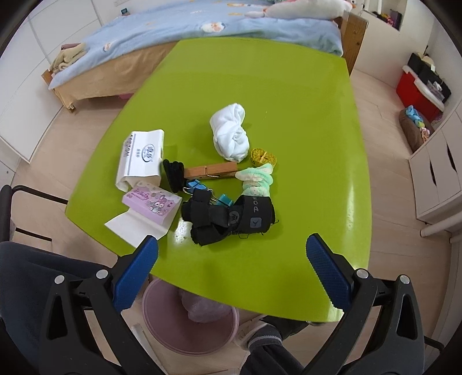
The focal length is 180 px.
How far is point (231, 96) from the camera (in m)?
0.261
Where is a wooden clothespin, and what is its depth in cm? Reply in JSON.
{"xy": [211, 172], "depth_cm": 19.2}
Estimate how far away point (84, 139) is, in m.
0.827
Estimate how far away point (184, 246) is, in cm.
17.4
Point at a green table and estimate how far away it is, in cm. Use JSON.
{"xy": [289, 95], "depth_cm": 25.7}
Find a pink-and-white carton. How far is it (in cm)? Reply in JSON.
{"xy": [150, 206], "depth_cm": 17.6}
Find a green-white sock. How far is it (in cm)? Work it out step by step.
Pixel: (257, 177)
Endpoints: (238, 179), (273, 180)
Size in pixels = √((273 − 238)² + (180 − 179)²) = 35 px
Real size ≈ 3.5 cm
Distance from the camera = focal length × real size ÷ size in pixels = 180 × 3.5 ÷ 35 = 18.0 cm
